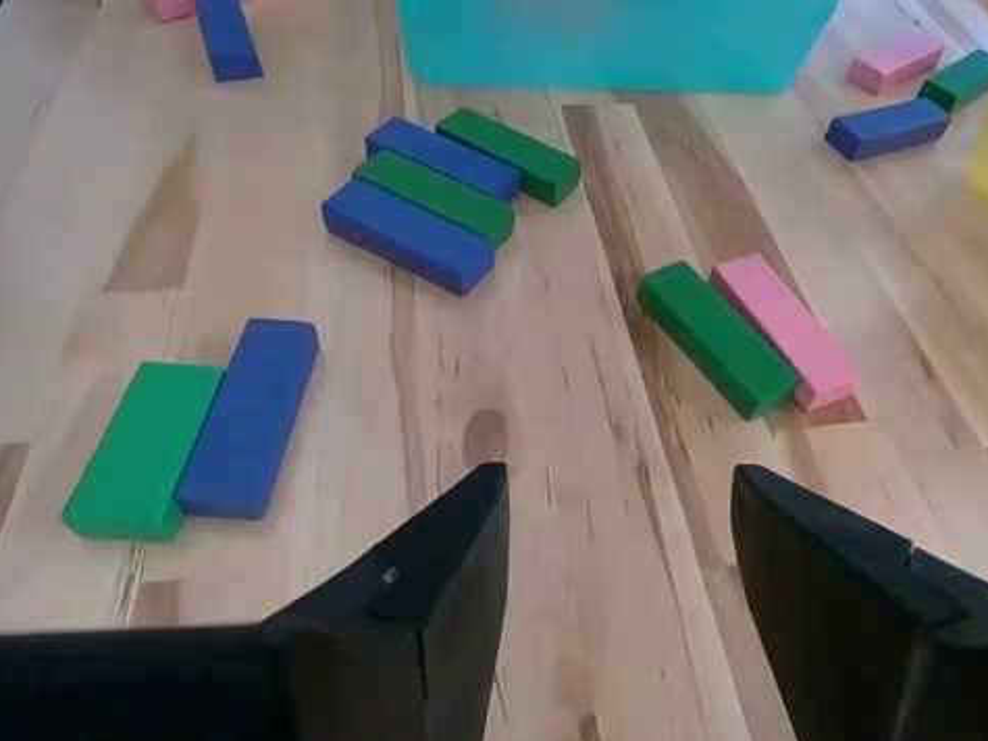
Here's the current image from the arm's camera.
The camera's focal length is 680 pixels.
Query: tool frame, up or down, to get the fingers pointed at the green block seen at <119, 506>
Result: Move down.
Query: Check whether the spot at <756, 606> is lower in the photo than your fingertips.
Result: Yes.
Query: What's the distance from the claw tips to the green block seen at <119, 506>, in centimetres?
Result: My estimate: 17.8 cm.
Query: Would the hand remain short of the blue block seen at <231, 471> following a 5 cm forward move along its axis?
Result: yes
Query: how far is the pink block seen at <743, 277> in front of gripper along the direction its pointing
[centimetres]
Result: Something like 19.5 cm.
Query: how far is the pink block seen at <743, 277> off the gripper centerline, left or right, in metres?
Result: 0.063 m right.
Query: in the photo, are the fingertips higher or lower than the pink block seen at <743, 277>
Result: In the photo, the fingertips appear lower than the pink block seen at <743, 277>.
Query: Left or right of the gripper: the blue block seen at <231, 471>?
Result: Should be left.
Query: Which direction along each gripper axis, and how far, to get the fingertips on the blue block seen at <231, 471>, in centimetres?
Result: It's 12.0 cm left, 4.8 cm down and 9.4 cm forward.
